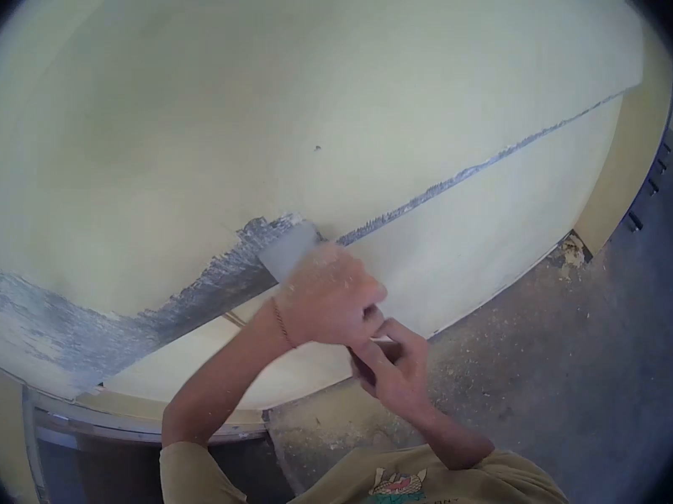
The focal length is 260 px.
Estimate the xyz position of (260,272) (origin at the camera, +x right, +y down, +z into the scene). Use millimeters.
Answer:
(-86, 24, 286)

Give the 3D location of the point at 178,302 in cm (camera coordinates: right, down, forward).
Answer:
(-19.0, 6.1, 26.7)

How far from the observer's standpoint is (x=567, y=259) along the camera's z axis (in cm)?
118.7

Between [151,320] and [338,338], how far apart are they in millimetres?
252

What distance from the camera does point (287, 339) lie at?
0.221 metres

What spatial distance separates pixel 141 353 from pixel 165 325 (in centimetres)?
12.0

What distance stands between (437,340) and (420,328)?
0.240 metres

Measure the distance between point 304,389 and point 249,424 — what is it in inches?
18.64

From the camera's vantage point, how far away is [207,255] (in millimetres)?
238

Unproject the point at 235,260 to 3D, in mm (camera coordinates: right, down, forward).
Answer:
(-104, 8, 254)

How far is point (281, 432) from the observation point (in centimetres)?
134.7

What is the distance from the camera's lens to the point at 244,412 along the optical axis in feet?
3.873

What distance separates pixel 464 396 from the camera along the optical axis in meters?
1.123

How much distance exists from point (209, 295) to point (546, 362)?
1.594 metres

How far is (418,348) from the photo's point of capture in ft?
0.809

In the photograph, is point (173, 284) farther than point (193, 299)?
No

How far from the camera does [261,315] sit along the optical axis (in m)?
0.225

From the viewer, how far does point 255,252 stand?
257mm

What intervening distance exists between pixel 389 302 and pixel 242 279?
1.915 ft
